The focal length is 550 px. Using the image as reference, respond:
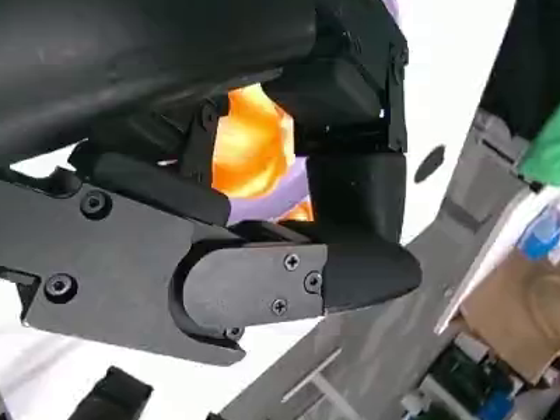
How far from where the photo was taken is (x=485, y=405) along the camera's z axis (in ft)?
18.98

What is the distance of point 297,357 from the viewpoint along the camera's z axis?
3.15m

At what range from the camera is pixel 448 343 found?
6019 millimetres

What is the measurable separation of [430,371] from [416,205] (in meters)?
5.89

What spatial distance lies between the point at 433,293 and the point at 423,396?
2.42 meters

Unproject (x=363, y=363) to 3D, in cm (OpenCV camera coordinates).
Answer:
(60.6, 111.4, 397.8)

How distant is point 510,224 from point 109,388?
0.94m

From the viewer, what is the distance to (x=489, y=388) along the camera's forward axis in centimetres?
580.8

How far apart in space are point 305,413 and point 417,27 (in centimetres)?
366.7

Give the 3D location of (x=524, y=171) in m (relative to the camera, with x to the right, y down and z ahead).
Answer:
(0.393, -0.062, 0.858)

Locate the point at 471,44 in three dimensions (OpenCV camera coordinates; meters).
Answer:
(0.192, -0.167, 0.536)

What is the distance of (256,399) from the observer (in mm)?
3118

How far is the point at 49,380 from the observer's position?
392mm

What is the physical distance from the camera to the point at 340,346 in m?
3.35

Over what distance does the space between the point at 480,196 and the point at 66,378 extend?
0.96 metres

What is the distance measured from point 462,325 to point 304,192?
1.06 meters

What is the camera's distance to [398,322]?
156.31 inches

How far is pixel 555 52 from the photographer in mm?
726
